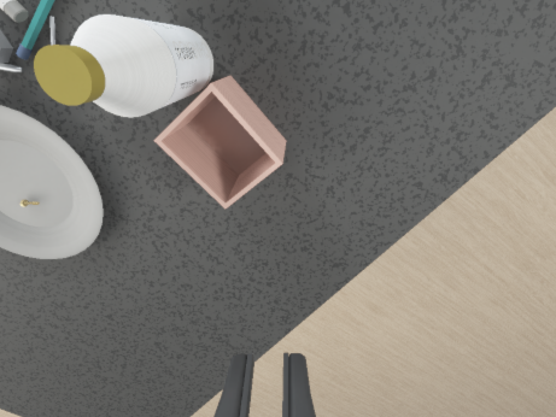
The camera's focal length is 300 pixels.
How far away does the pencil at (41, 15) sit from the point where this was shot in m? Answer in a sentence.
=> In camera coordinates, the pencil at (41, 15) has a depth of 0.307 m.
How far away does the bin at (224, 141) sit from the point where this was shot in m? Answer in a sentence.
=> In camera coordinates, the bin at (224, 141) has a depth of 0.362 m.
How far away does the spot at pixel (333, 160) sit from the point where this was shot in m? Answer in a sentence.
=> In camera coordinates, the spot at pixel (333, 160) has a depth of 0.367 m.
How far away does the plate at (34, 176) sit from the point where this was shot in m? Answer in a sentence.
=> In camera coordinates, the plate at (34, 176) has a depth of 0.402 m.
How far away does the bottle at (126, 65) sit from the point where this was shot in m? Answer in a sentence.
=> In camera coordinates, the bottle at (126, 65) has a depth of 0.188 m.
